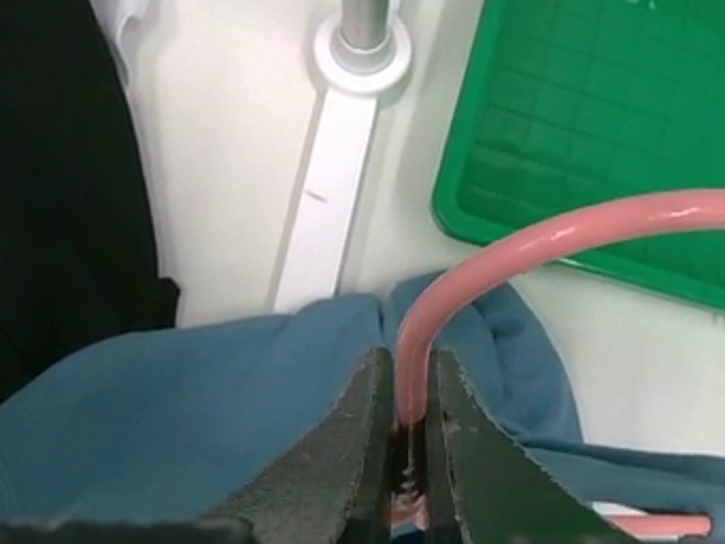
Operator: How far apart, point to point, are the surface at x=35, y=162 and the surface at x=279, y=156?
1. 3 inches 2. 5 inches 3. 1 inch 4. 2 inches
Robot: 2. 5 inches
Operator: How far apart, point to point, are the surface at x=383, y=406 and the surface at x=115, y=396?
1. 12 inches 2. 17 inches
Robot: 1. 12 inches
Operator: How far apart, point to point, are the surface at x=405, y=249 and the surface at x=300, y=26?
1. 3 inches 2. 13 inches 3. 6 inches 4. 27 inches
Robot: 3. 6 inches
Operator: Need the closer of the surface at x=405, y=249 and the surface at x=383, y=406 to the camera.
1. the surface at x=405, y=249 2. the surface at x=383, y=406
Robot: 2. the surface at x=383, y=406
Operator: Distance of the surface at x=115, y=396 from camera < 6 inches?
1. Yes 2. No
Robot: 2. No
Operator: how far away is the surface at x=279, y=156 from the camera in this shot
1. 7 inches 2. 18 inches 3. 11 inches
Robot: 2. 18 inches
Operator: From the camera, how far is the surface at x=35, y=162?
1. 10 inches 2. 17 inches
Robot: 2. 17 inches
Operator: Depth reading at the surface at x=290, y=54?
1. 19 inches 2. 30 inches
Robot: 1. 19 inches
